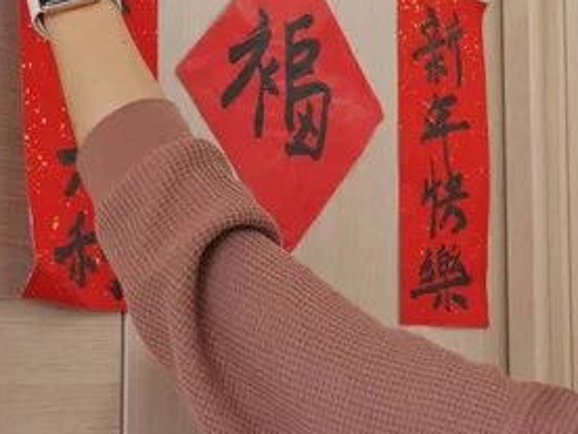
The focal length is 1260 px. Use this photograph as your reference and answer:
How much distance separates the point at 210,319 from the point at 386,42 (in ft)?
1.99

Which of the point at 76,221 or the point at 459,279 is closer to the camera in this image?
the point at 76,221

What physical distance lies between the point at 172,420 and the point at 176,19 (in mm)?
344

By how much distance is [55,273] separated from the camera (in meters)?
0.99

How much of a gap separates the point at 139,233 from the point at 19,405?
11.2 inches

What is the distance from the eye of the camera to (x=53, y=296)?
993mm

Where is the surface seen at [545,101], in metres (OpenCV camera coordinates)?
(0.29, -0.13, 1.41)

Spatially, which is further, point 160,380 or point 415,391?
point 160,380

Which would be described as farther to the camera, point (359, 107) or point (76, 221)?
point (359, 107)

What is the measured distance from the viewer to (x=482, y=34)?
140cm

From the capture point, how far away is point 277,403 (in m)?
0.74

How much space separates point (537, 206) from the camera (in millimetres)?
1389

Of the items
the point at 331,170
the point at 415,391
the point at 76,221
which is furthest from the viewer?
the point at 331,170

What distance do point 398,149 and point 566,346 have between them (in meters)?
0.31

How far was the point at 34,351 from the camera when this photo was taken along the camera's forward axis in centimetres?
99

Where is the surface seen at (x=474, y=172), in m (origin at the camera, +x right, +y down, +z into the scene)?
(0.20, -0.05, 1.37)

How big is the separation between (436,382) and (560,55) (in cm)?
78

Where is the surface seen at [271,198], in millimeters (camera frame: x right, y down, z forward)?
(-16, -17, 1160)

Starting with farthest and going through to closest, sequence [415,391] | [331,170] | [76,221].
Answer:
1. [331,170]
2. [76,221]
3. [415,391]

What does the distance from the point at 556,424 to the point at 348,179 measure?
22.5 inches

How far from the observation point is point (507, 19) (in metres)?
1.41

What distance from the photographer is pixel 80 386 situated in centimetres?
101

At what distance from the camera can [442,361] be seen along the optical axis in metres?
0.74
